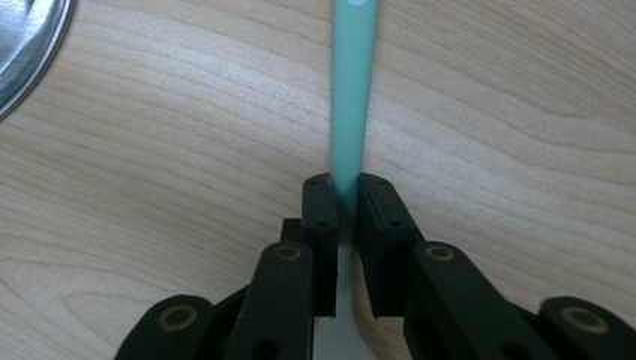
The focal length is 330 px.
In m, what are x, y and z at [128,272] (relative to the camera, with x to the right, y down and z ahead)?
(-0.067, 0.033, 0.115)

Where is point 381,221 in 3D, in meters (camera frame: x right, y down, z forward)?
(0.015, 0.010, 0.075)

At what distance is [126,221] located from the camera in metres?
0.114

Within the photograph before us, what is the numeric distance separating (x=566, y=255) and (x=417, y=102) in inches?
2.92

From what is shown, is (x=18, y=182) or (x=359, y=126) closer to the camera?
(x=359, y=126)

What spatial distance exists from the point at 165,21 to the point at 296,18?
0.045m

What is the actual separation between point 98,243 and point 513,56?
0.159 meters

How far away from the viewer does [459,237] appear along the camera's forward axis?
4.44 inches

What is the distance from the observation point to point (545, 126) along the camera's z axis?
11.1 cm

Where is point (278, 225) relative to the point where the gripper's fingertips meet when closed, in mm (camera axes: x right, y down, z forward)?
(-22, 10, 1)

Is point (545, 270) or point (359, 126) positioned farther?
point (545, 270)

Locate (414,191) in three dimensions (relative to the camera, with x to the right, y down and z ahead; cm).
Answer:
(3.4, 0.4, 11.3)

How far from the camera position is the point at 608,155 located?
0.111m

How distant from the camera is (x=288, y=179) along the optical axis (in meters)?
0.113

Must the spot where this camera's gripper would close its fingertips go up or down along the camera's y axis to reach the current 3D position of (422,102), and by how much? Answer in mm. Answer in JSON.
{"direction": "up", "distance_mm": 33}

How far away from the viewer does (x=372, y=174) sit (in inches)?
4.10

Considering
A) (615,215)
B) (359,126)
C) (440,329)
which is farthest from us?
(615,215)

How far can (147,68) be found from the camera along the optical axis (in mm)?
113

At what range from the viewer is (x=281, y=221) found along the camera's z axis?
11.4 cm

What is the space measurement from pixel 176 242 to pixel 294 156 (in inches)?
2.03

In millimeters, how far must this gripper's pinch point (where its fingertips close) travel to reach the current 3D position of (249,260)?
39

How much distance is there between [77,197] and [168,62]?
5.7 centimetres

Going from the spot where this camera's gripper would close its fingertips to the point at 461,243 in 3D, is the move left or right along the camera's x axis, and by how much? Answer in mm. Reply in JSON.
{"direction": "right", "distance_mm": 41}

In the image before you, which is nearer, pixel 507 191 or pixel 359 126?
pixel 359 126

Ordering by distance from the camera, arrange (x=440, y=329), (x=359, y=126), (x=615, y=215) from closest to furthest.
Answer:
(x=440, y=329)
(x=359, y=126)
(x=615, y=215)

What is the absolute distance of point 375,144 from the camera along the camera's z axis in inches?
4.39

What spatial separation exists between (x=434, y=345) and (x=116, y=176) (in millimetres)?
111
